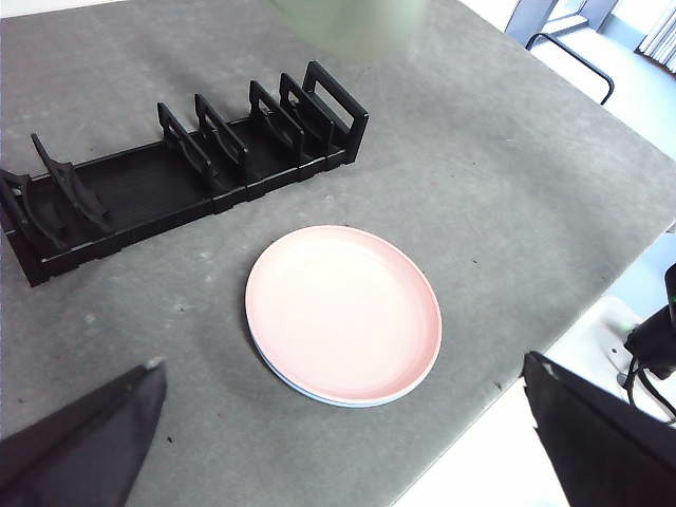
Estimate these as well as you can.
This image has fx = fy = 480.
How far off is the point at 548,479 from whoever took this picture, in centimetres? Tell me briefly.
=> 45.5 centimetres.
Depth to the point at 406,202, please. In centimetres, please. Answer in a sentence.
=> That's 63.6 centimetres.
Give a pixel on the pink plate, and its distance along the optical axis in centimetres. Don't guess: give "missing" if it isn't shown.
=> 343,311, 50.7 centimetres
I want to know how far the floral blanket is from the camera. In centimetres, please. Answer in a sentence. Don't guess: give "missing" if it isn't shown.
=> missing
